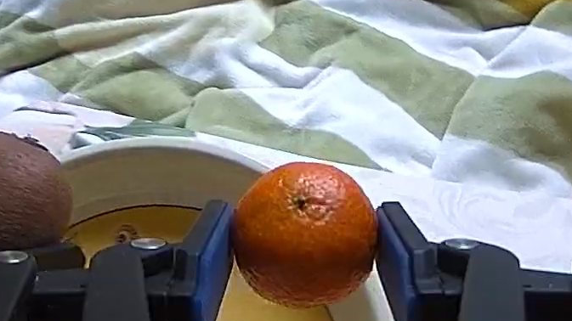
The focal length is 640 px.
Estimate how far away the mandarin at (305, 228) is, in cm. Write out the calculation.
Physical size ≈ 3.1 cm
Opposite edges: (305, 163), (305, 308)
Size in the image = 308 - 163 = 145 px
Distance = focal length · physical size / size in the image = 640 · 3.1 / 145 = 13.7 cm
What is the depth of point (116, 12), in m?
0.62
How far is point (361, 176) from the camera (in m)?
0.29
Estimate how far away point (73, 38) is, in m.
0.61
